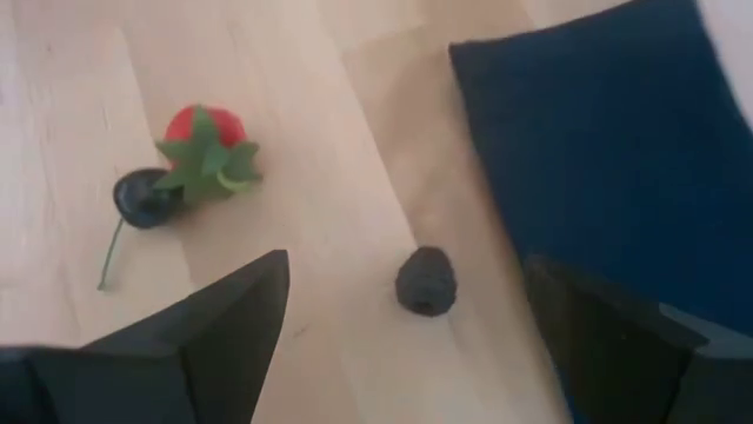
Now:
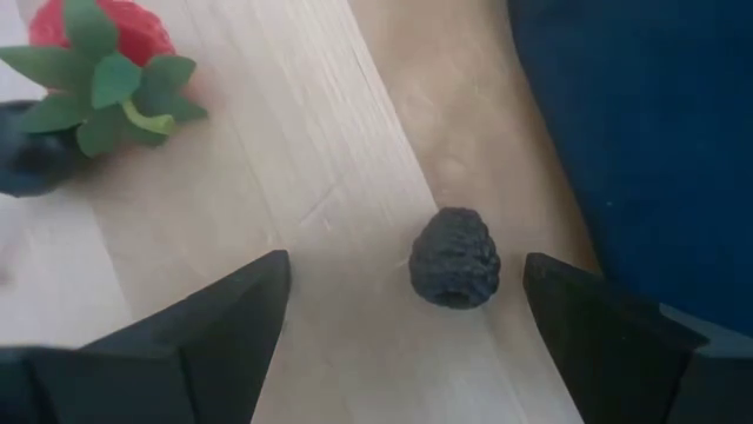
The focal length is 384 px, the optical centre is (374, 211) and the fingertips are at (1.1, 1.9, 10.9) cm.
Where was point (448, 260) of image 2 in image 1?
[422, 280]
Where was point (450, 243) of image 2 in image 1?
[424, 268]
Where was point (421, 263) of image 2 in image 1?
[403, 282]
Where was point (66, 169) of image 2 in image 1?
[169, 211]
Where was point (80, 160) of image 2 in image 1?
[180, 206]
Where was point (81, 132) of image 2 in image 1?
[185, 189]
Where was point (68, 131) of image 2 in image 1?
[180, 188]
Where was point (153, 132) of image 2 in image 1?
[228, 189]
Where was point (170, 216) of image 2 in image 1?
[232, 247]
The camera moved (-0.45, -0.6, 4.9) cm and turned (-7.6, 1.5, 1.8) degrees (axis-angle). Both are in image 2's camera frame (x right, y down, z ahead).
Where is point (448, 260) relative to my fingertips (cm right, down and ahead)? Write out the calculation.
Same point in image 1: (422, 280)
Lens distortion: small
Without the rotation = (422, 280) rotated by (7.6, -1.5, -1.8) degrees = (412, 227)
Disparity in x = 412 - 448 = -36 px
Pixels from centre = 412 - 374 = 38 px
Depth = (focal length * move right - pixels from centre * move ahead) / disparity = (384 * (-0.45) - 38 * 4.9) / (-36) = (-172.8 - 186.2) / (-36) = -359 / (-36) = 10.0 cm
Right of the camera = (x - centre x) * depth / focal length = (448 - 374) * 10.0 / 384 = 1.9 cm
Down from the camera = (y - centre y) * depth / focal length = (260 - 211) * 10.0 / 384 = 1.3 cm
Offset = (right, down, depth) - fingertips = (1.9, 1.3, 10.0) - (1.1, 1.9, 10.9) = (0.8, -0.6, -0.9) cm
If I closed now, would that point be between the fingertips? yes
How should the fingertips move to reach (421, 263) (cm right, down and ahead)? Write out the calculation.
Same point in image 1: (403, 282)
Lens distortion: small
Without the rotation = (403, 282) rotated by (7.6, -1.5, -1.8) degrees = (394, 229)
Disparity in y = 229 - 263 = -34 px
Pixels from centre = 229 - 211 = 18 px
Depth = (focal length * move down - pixels from centre * move ahead) / disparity = (384 * (-0.6) - 18 * 4.9) / (-34) = (-230.4 - 88.2) / (-34) = -318.6 / (-34) = 9.4 cm
Right of the camera = (x - centre x) * depth / focal length = (421 - 374) * 9.4 / 384 = 1.2 cm
Down from the camera = (y - centre y) * depth / focal length = (263 - 211) * 9.4 / 384 = 1.3 cm
Offset = (right, down, depth) - fingertips = (1.2, 1.3, 9.4) - (1.1, 1.9, 10.9) = (0.1, -0.6, -1.5) cm
If I closed now, would that point be between the fingertips? maybe
